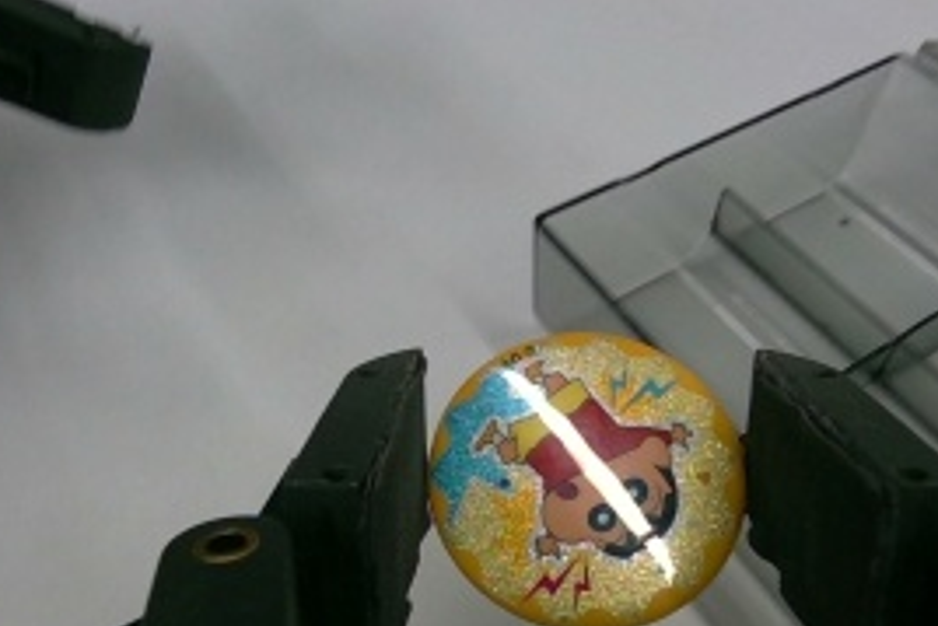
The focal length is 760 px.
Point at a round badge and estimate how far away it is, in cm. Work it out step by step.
Pixel: (586, 456)
Edges: (432, 482), (743, 482)
Apparent size = 743 - 432 = 311 px
True size ≈ 3.8 cm
Distance from the camera = focal length · true size / apparent size = 760 · 3.8 / 311 = 9.3 cm
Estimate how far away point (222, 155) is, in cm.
24.9
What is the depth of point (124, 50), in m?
0.157
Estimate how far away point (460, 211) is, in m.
0.233
